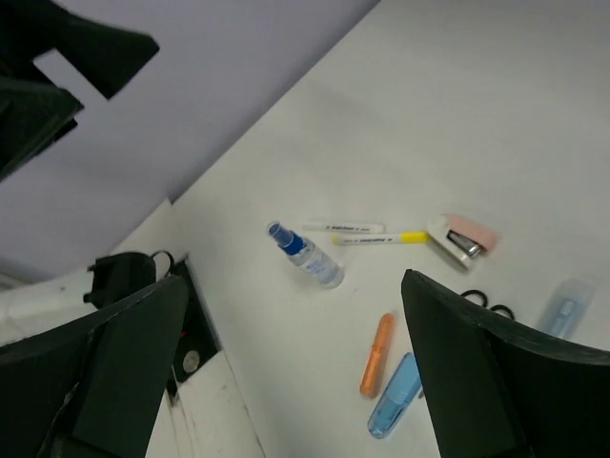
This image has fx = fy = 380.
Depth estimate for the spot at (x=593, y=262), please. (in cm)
32.7 cm
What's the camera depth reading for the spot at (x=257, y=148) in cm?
68.5 cm
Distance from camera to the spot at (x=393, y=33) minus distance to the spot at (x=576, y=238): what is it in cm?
29.1 cm
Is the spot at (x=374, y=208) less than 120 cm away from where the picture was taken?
yes
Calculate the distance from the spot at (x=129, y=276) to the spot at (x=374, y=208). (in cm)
31.9 cm
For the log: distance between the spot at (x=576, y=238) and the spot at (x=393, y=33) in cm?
46.0 cm
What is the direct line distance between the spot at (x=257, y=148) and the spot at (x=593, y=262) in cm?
52.5 cm
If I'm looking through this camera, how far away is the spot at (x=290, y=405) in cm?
41.5 cm
